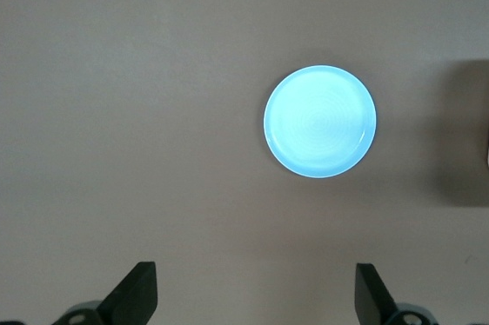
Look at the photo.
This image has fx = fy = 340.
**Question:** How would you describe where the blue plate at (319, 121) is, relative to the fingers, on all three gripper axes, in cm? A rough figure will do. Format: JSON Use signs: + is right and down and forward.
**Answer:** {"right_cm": 8, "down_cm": -8, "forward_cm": 42}

